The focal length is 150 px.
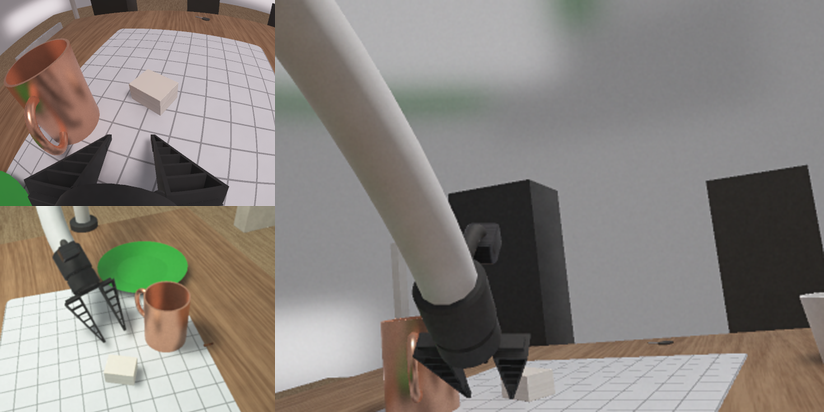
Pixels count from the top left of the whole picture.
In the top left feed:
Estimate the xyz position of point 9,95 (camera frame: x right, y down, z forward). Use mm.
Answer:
(-309, -19, 284)

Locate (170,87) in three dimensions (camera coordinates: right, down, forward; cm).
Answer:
(4.1, -1.9, 18.7)

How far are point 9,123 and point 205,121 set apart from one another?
1.094 ft

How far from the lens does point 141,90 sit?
189mm

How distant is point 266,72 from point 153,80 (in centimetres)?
23.4

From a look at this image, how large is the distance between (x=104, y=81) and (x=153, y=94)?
109mm

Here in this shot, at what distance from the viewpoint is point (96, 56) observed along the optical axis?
318mm

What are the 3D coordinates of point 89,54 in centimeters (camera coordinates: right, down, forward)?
(-11.0, -11.1, 33.1)

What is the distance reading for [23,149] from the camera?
0.182m

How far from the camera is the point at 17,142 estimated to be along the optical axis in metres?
0.193

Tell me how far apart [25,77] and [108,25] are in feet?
1.227

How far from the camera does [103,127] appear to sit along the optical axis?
19.5 centimetres

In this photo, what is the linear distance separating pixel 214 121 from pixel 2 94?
0.467 m

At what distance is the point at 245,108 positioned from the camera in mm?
183

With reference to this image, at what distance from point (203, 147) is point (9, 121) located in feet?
1.082

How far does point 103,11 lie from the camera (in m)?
1.320

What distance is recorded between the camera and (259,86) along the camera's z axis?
204 mm

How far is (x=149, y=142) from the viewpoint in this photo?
0.173 metres
